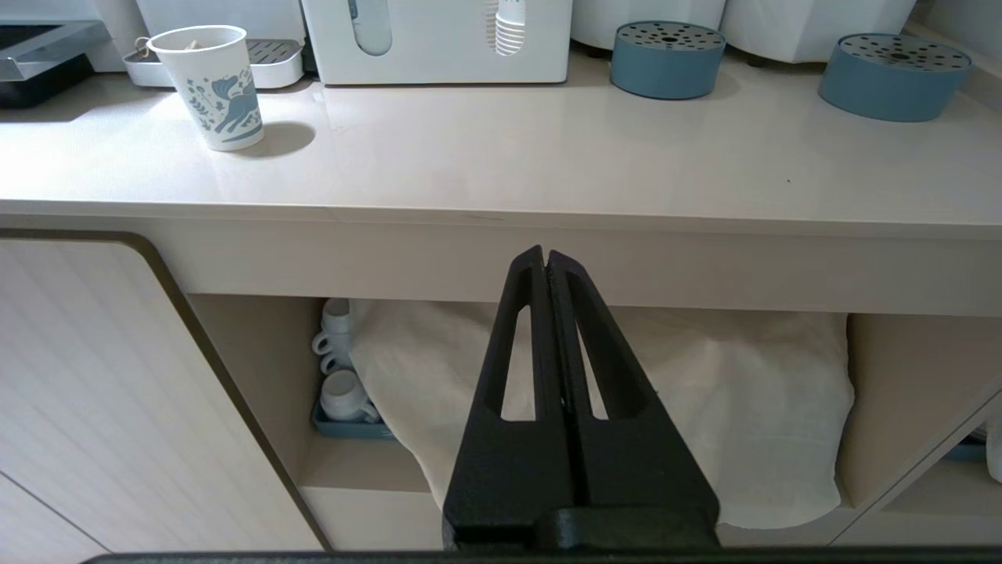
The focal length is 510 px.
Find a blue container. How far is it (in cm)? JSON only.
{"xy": [895, 75], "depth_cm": 48.6}
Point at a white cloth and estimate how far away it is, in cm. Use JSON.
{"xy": [742, 366], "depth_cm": 65.9}
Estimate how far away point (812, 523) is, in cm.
73.9
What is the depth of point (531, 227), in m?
0.40
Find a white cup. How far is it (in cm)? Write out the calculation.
Position in the image: (346, 404)
Edges: (329, 375), (356, 420)
Size in pixels = √((356 - 329)² + (420 - 375)²) = 52 px
True size ≈ 7.8 cm
Depth = focal length × true size / size in pixels = 510 × 7.8 / 52 = 76.5 cm
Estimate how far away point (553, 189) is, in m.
0.41
